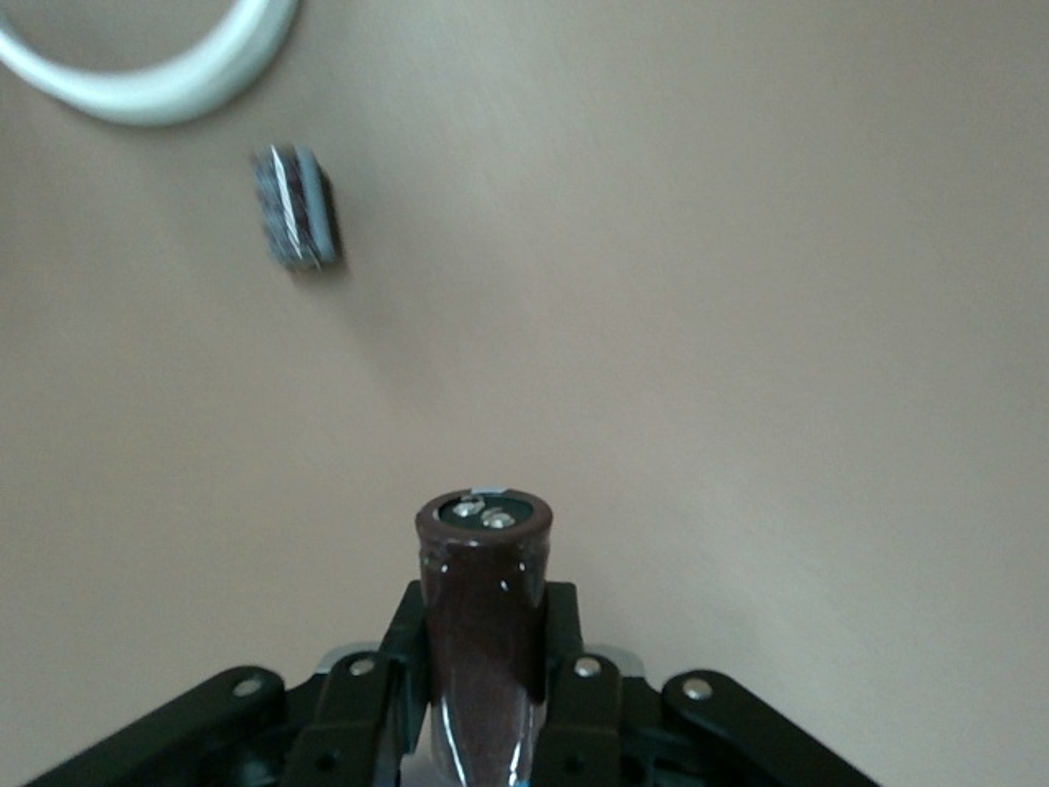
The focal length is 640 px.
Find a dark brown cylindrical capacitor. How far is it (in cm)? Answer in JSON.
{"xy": [484, 615], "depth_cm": 12.8}
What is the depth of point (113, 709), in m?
0.34
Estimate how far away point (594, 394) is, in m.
0.32
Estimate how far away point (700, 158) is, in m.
0.30
